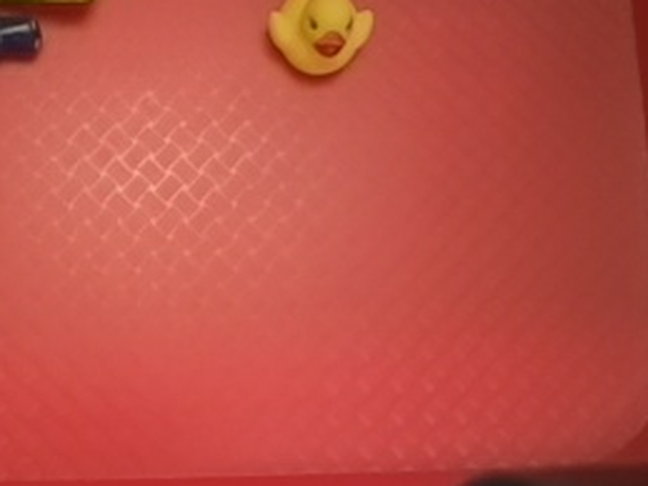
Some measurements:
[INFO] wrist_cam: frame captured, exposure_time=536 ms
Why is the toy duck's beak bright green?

It isn't green; it's reddish-orange

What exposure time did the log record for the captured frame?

The log recorded an exposure time of 536 ms.

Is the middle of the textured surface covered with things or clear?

It's clear

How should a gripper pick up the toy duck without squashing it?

Grip its sides gently

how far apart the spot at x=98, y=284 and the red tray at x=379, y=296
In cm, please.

My estimate is 10.4 centimetres.

